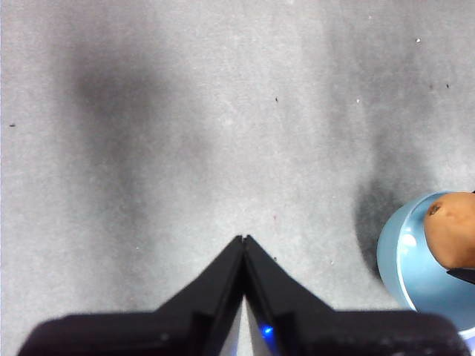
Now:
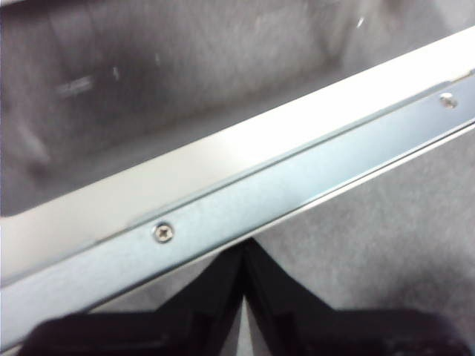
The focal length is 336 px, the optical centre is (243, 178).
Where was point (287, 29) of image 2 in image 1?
[384, 20]
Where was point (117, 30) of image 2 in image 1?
out of view
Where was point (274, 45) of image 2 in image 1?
[376, 25]
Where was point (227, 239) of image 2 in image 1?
moved
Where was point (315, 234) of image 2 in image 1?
[368, 130]
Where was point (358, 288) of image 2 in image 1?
[381, 166]
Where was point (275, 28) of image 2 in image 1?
[378, 17]
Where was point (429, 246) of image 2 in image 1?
[421, 161]
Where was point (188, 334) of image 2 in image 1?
on the gripper
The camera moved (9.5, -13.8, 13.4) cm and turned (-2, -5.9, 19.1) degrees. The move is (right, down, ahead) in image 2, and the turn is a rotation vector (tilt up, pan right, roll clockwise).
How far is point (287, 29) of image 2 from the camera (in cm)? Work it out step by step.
Match in image 1: (384, 20)
Lens distortion: small
Without the rotation = (384, 20) rotated by (2, 5.9, -19.1) degrees = (363, -47)
Disparity in x = 363 − 287 = 76 px
Pixels from centre = 363 − 243 = 120 px
Depth = (focal length × move right − pixels from centre × move ahead) ÷ disparity = (336 × 9.5 − 120 × 13.4) ÷ 76 = (3192 − 1608) ÷ 76 = 1584 ÷ 76 = 20.8 cm
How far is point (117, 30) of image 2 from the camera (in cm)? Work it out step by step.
Match in image 1: out of view, so can't triangulate
Estimated depth ≈ 19.8 cm
